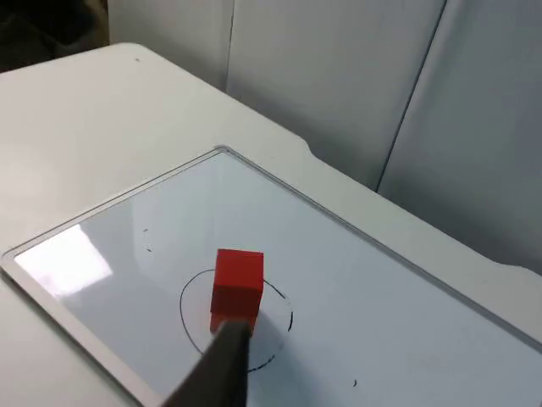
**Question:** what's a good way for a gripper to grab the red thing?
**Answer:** gently squeeze two opposite sides

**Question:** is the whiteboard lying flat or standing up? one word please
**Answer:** flat

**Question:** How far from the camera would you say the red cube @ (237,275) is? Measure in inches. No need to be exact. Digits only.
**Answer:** 20

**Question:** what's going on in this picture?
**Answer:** something red and blocky sits by a hand-drawn circle on a whiteboard, with grey panels behind the table.

